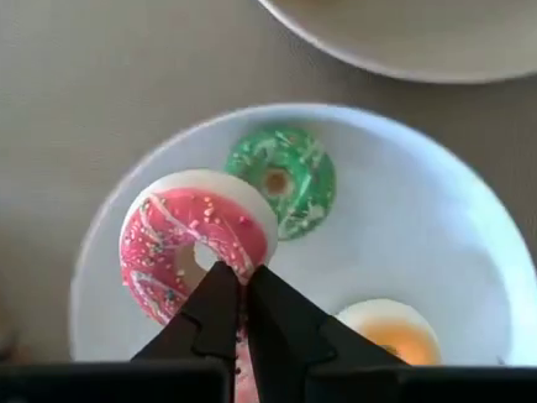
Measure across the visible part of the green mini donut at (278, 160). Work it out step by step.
True size ≈ 4.6 cm
Edge pixels: (255, 132), (322, 221)
Size in pixels = √((322 − 255)² + (221 − 132)²) = 111 px
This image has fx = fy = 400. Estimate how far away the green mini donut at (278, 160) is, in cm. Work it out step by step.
Depth = focal length × true size / size in pixels = 400 × 4.6 / 111 = 16.6 cm
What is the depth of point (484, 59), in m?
0.142
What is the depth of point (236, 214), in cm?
10.2
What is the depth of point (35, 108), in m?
0.196
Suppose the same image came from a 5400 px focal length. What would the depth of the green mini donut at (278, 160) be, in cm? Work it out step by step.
Depth = focal length × true size / size in pixels = 5400 × 4.6 / 111 = 223.8 cm
